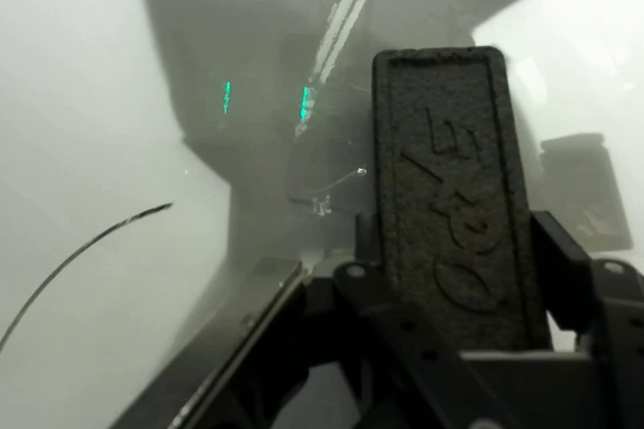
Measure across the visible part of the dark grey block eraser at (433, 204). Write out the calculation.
Actual span: about 4.9 cm
Endpoints: (377, 214), (525, 190)
Span in the image = sqrt((525 - 377)^2 + (214 - 190)^2) = 150 px
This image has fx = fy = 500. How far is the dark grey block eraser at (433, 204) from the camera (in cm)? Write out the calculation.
Distance from the camera = focal length * actual span / span in the image = 500 * 4.9 / 150 = 16.3 cm
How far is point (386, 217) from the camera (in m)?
0.158
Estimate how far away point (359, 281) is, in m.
0.118
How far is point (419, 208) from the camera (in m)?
0.161
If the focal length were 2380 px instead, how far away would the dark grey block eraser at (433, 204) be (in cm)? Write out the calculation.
Distance from the camera = focal length * actual span / span in the image = 2380 * 4.9 / 150 = 77.7 cm
